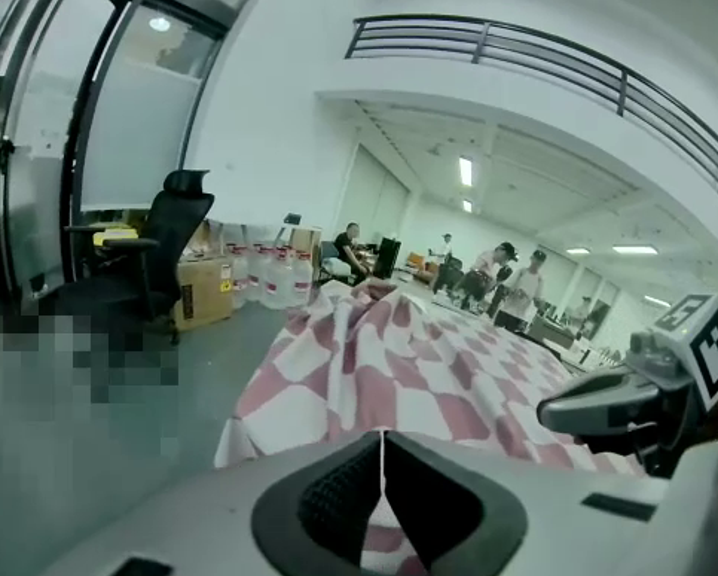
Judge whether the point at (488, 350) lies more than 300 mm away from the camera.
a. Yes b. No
a
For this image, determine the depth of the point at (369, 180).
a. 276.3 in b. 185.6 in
b
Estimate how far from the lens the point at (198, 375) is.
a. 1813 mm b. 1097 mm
b
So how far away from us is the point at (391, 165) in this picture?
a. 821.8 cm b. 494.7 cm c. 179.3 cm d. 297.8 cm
b
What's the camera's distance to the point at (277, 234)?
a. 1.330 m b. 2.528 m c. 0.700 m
b
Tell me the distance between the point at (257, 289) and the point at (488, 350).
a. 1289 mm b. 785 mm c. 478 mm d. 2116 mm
d
